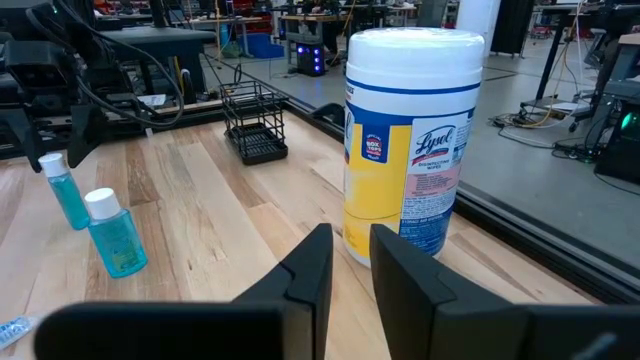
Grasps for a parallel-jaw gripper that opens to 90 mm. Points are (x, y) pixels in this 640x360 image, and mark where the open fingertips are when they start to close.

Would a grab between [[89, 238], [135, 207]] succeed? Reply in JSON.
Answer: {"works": true}

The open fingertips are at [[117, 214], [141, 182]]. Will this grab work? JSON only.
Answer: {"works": false, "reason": "finger_hits_object"}

